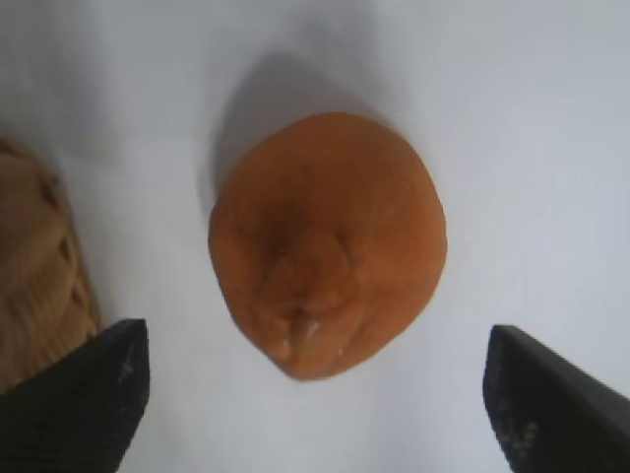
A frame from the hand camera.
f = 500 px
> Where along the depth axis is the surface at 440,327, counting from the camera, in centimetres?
22.7 cm.
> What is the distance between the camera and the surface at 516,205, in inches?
8.1 in.
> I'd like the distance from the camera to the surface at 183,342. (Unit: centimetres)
23.3 cm.
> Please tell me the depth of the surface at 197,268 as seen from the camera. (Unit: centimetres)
21.9 cm.
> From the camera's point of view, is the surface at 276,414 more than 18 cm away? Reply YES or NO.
YES.
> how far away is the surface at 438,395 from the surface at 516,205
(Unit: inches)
3.9 in.
